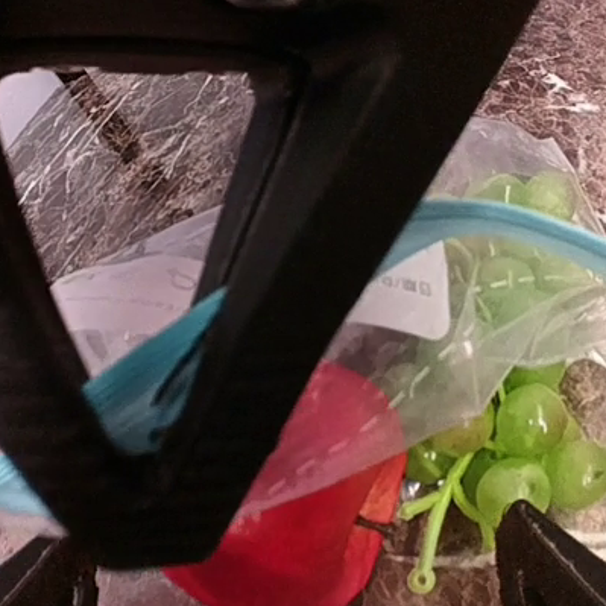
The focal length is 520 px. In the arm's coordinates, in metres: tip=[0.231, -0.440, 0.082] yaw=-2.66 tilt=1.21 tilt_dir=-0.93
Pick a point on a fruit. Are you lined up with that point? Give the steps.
Fruit: pixel (583, 485)
Where the gripper would land if it went straight down: (298, 539)
Error right in the picture ≈ 0.060 m
Error up in the picture ≈ 0.009 m
Picture right, in the arm's axes = (cos(yaw), sin(yaw)) = (cos(-2.66), sin(-2.66)) = (-0.886, -0.463)
Picture up, in the arm's axes = (-sin(yaw), cos(yaw)) = (0.463, -0.886)
Move = error right · picture right + error up · picture up = 0.060 · (-0.886, -0.463) + 0.009 · (0.463, -0.886) = (-0.049, -0.036) m
Goal = tip + move = (0.231, -0.440) + (-0.049, -0.036) = (0.182, -0.476) m
Distance to move = √((-0.049)² + (-0.036)²) = 0.061 m
Lined up (within 0.02 m)? 0.061 ≥ 0.02, so no
